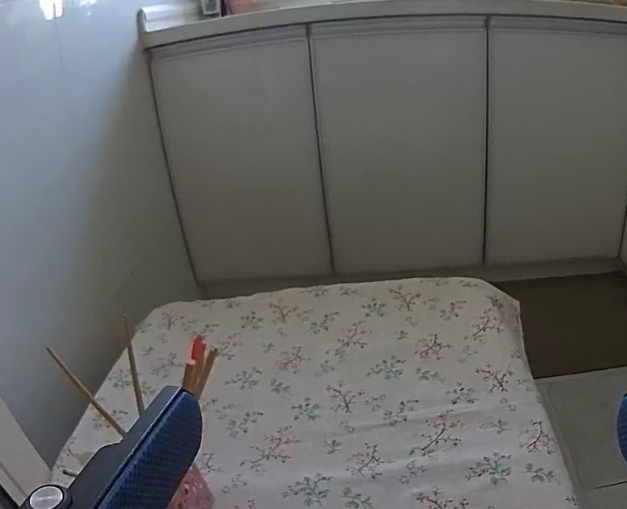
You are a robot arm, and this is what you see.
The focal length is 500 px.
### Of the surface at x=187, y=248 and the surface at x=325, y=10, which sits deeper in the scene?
The surface at x=187, y=248

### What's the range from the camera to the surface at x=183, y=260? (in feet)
Around 4.4 ft

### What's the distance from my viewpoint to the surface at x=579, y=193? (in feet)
Around 3.8 ft

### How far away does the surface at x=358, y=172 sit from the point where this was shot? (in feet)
Around 3.9 ft

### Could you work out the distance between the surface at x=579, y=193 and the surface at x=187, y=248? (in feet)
Around 3.5 ft

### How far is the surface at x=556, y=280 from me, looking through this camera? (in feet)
Around 4.3 ft

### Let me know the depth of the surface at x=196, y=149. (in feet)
Around 4.0 ft

